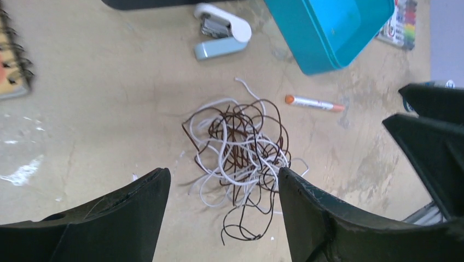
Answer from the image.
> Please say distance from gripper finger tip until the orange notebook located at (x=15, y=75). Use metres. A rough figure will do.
0.18 m
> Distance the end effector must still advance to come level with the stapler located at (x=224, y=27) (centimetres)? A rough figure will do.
18 cm
